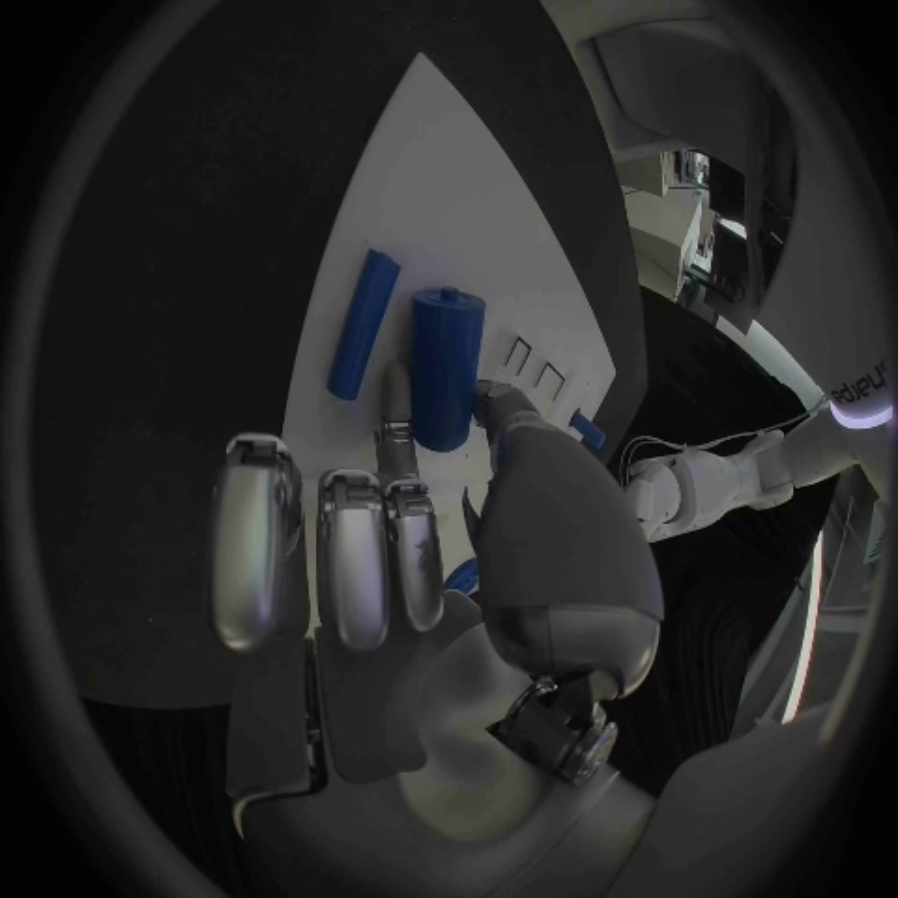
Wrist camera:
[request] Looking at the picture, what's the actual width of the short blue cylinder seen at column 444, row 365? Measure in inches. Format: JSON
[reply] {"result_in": 1.2}
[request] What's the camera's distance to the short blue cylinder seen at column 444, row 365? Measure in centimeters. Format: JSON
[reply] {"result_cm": 10.7}
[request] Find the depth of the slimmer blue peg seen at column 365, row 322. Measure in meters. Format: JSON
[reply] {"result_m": 0.091}
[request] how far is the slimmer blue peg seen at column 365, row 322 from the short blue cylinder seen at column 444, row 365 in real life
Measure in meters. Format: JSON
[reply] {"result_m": 0.037}
